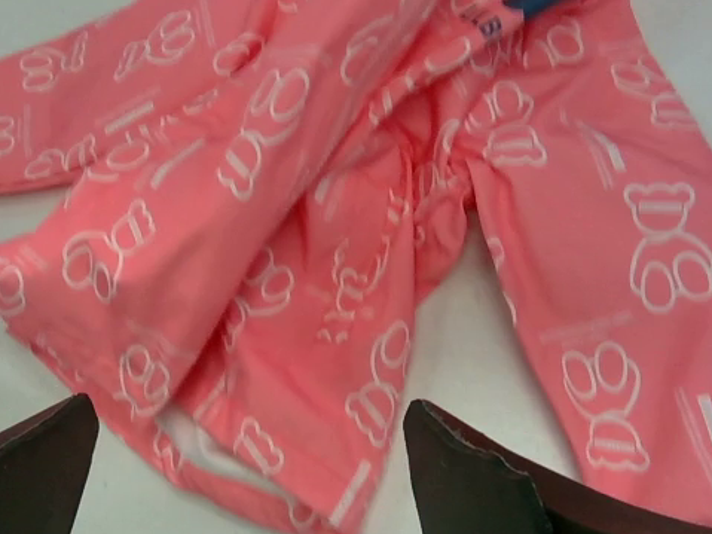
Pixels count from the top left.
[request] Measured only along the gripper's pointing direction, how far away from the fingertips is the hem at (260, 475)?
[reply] 74 mm along the approach axis.
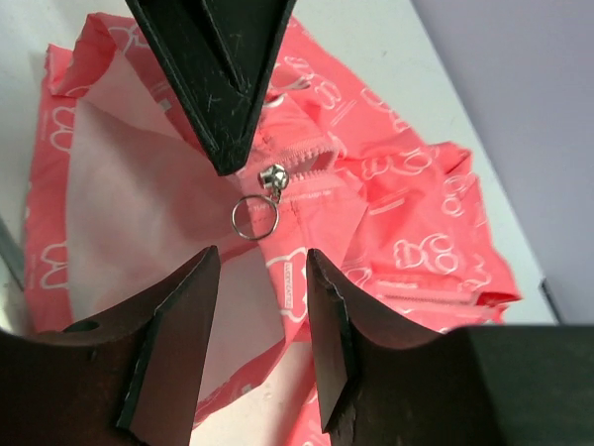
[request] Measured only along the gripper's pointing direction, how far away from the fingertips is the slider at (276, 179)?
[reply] 35 mm along the approach axis.
